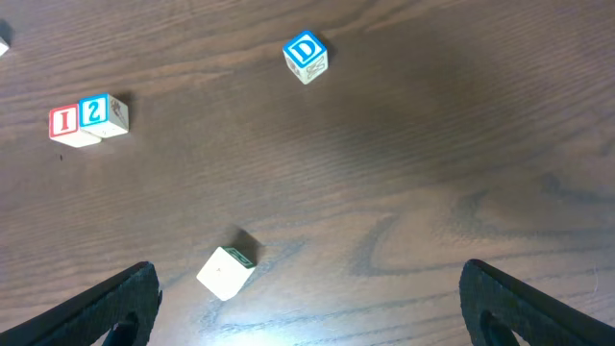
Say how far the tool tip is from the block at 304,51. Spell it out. twenty-three centimetres
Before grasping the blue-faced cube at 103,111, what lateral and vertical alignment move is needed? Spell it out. left: nineteen centimetres / up: zero centimetres
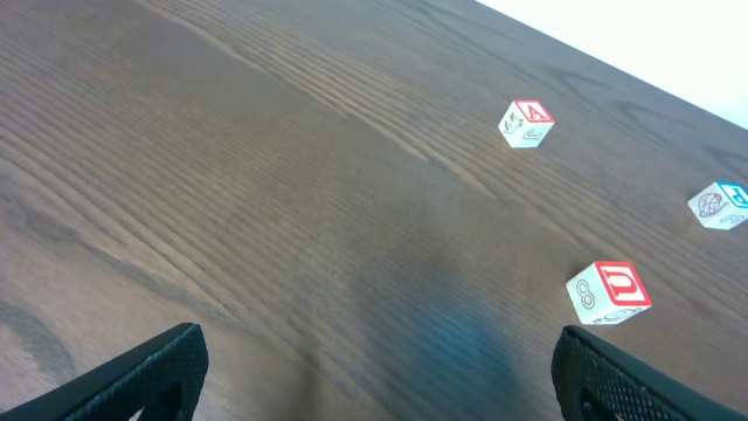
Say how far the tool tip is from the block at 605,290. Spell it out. twenty centimetres
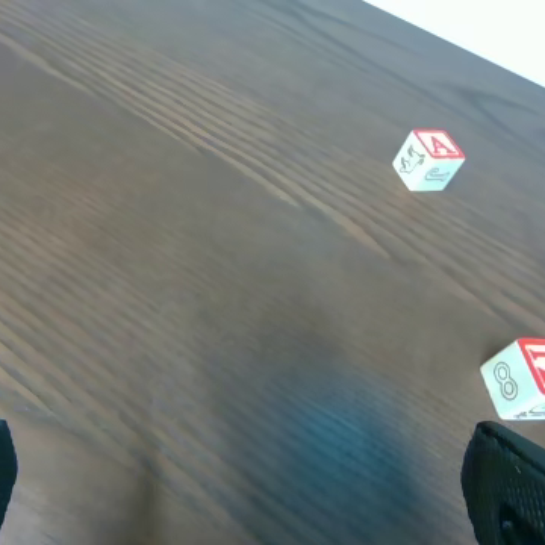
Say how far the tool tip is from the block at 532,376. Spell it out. twenty centimetres
